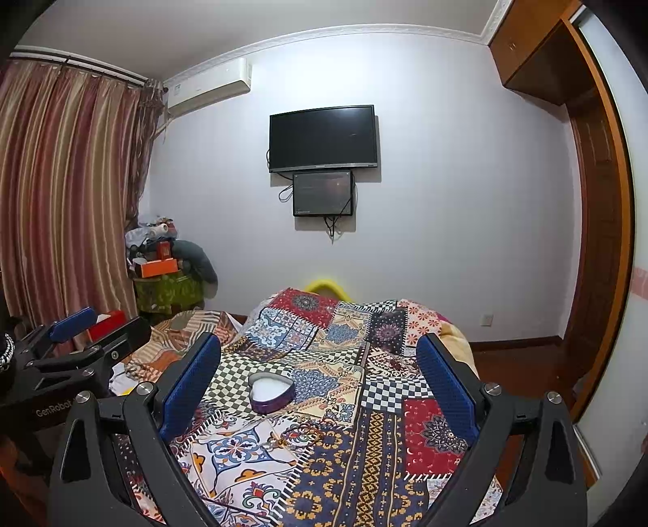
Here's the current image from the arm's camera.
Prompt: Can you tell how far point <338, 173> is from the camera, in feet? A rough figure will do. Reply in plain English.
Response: In camera coordinates, point <338, 173> has a depth of 5 feet.

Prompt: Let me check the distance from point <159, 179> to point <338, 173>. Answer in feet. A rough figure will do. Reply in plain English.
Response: Straight-line distance, point <159, 179> to point <338, 173>: 6 feet.

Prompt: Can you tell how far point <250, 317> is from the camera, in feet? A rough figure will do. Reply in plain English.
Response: Point <250, 317> is at a depth of 3 feet.

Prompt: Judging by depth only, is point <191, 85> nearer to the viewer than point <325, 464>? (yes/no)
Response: No.

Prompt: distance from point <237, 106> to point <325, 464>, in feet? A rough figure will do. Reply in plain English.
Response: In the real scene, point <237, 106> and point <325, 464> are separated by 7 feet, point to point.

